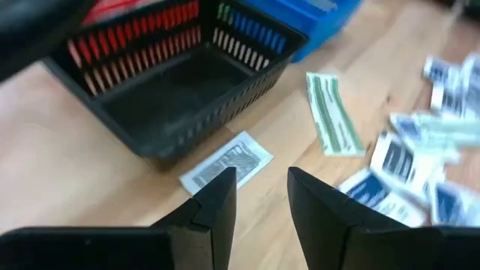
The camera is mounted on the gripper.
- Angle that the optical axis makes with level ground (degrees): 52
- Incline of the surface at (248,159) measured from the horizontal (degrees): 1
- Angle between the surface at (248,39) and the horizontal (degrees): 77
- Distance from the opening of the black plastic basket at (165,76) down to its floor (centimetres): 5.2
